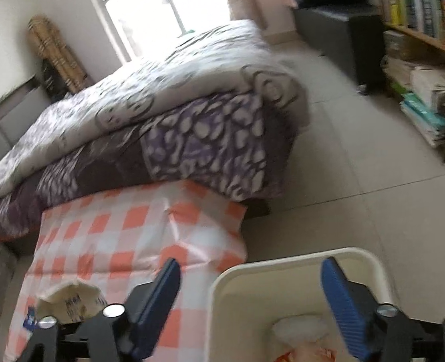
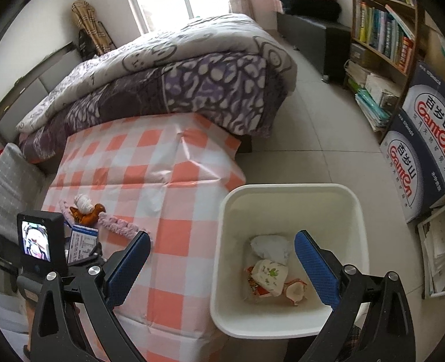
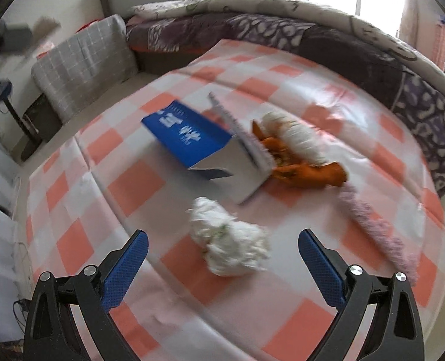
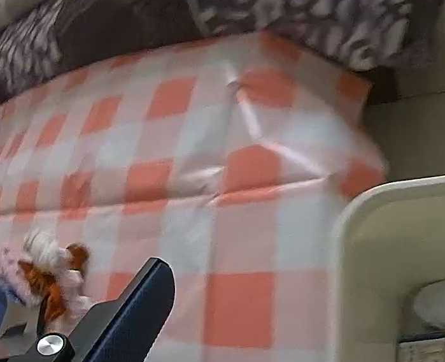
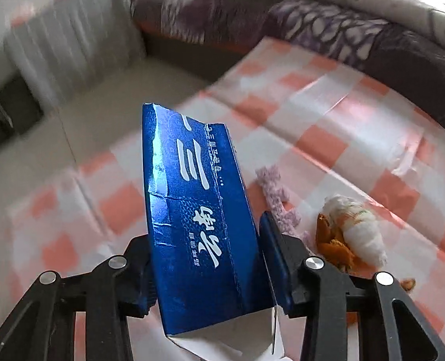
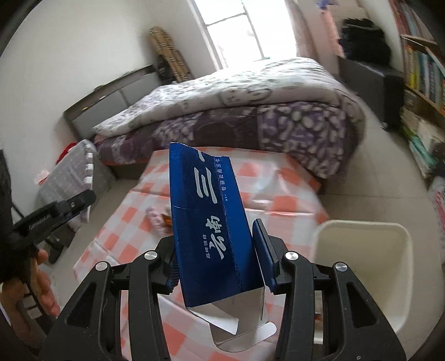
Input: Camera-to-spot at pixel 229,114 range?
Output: 570 millimetres
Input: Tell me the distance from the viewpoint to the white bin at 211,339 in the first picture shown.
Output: 258 millimetres
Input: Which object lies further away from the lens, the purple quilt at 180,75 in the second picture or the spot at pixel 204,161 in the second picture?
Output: the purple quilt at 180,75 in the second picture
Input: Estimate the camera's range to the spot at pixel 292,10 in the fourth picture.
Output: 422 millimetres
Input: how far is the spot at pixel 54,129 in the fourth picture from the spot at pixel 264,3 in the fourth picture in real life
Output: 340 millimetres
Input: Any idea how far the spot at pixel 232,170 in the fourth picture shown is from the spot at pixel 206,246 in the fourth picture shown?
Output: 70 millimetres
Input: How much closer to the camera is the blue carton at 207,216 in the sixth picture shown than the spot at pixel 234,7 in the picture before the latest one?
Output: 451 millimetres
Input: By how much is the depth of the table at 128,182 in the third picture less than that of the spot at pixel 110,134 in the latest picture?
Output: 980 millimetres
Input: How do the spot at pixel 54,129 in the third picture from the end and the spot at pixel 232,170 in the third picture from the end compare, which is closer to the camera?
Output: the spot at pixel 232,170 in the third picture from the end
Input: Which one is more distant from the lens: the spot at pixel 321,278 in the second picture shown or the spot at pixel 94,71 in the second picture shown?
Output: the spot at pixel 94,71 in the second picture shown
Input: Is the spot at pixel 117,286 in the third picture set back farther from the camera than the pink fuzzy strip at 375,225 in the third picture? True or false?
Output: false
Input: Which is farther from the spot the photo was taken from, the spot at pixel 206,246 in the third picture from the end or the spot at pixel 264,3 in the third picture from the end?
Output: the spot at pixel 264,3 in the third picture from the end
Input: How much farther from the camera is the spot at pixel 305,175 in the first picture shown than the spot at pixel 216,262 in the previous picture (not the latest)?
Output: 665 millimetres
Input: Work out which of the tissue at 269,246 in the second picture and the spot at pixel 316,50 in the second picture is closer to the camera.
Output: the tissue at 269,246 in the second picture
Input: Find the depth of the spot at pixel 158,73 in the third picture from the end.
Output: 475 millimetres
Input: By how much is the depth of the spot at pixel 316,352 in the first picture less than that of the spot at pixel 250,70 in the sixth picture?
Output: 729 millimetres
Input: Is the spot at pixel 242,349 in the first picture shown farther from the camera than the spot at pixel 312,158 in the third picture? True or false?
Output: true
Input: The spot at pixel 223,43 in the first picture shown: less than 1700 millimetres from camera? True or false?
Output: true
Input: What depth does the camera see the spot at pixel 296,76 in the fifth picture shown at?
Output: 391 millimetres
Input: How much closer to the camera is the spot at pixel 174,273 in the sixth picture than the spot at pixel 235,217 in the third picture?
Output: 88 millimetres
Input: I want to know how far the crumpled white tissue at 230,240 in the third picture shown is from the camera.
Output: 118 millimetres
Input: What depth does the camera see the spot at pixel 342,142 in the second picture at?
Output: 605 millimetres
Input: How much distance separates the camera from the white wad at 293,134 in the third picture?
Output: 174 millimetres
